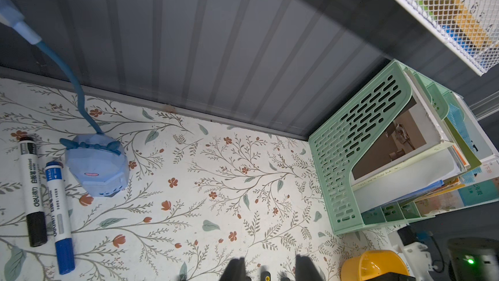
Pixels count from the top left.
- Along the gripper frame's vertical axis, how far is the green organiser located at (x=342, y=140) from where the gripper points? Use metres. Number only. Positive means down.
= 0.089
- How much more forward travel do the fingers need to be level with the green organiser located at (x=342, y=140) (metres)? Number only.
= 0.367
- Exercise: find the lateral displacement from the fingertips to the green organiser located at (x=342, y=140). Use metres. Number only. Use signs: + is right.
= 0.178
